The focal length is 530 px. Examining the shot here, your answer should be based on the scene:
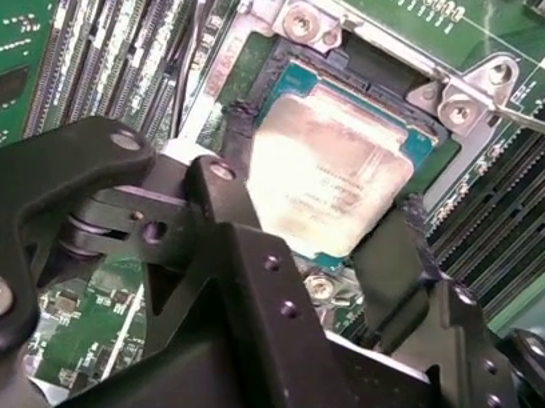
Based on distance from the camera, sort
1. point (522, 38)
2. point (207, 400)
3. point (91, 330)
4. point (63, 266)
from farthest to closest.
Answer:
point (91, 330)
point (522, 38)
point (63, 266)
point (207, 400)

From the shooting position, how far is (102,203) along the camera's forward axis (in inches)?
3.85

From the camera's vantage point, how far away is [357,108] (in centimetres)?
13.5

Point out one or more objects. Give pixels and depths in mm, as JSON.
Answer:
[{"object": "cpu", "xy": [333, 171], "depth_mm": 140}]

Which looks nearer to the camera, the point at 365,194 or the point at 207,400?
the point at 207,400

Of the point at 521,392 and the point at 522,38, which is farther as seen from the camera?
the point at 522,38

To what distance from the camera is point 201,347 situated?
2.85 inches

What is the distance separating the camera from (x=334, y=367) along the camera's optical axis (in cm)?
7.2

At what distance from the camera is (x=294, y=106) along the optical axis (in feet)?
0.438

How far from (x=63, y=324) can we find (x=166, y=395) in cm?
15.0

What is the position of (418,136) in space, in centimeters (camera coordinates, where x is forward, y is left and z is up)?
(13.9, -3.8, 1.7)

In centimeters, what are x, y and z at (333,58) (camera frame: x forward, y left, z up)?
(13.4, -1.5, 3.7)

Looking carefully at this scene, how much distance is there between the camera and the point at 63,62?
0.137 meters

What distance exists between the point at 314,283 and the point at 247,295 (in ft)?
0.316

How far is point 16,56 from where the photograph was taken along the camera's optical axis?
124mm

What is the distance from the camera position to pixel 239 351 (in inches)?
2.87

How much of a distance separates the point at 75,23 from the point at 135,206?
0.059m
